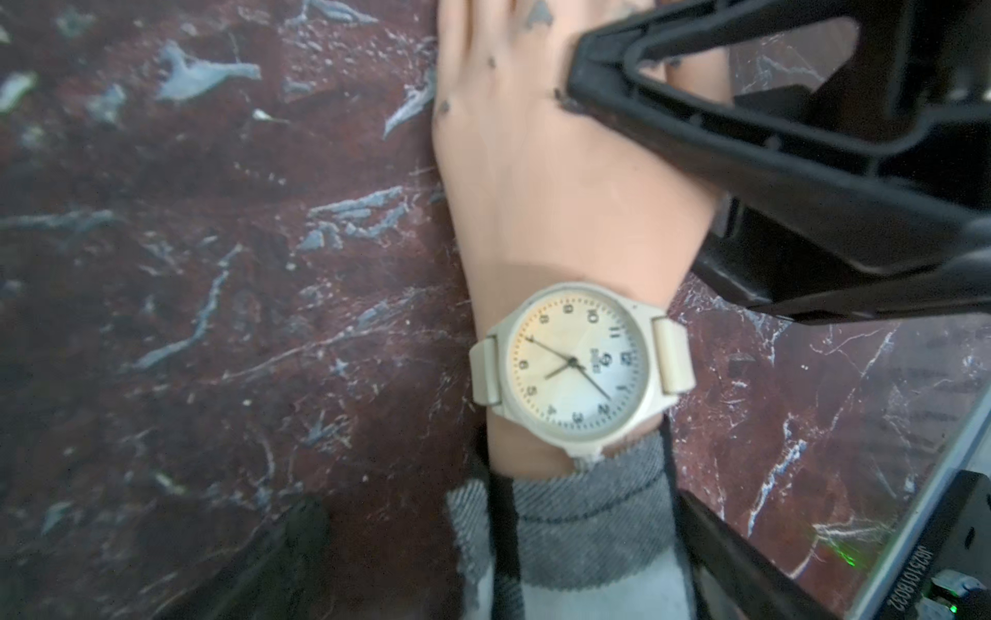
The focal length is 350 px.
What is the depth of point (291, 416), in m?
0.10
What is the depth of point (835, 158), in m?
0.07
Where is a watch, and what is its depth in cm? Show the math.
Position in the image: (583, 365)
Edge pixels: (515, 422), (655, 307)
Apparent size = √((655 − 515)² + (422 − 307)²) = 181 px
True size ≈ 4.0 cm
Distance = focal length × true size ÷ apparent size = 350 × 4.0 ÷ 181 = 7.7 cm
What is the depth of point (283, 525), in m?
0.08
